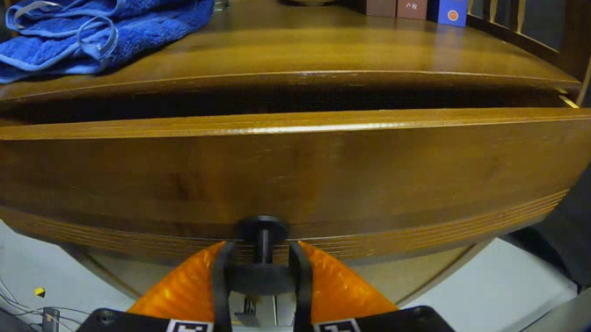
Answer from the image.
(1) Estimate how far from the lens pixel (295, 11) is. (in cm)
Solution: ~28.3cm
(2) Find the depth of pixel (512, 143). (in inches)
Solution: ~4.4in
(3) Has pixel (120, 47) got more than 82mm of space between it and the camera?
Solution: yes
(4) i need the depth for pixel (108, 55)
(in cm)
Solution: ~12.8cm
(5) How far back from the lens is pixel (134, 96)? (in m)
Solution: ~0.129m
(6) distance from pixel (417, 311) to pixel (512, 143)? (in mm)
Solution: ~100mm
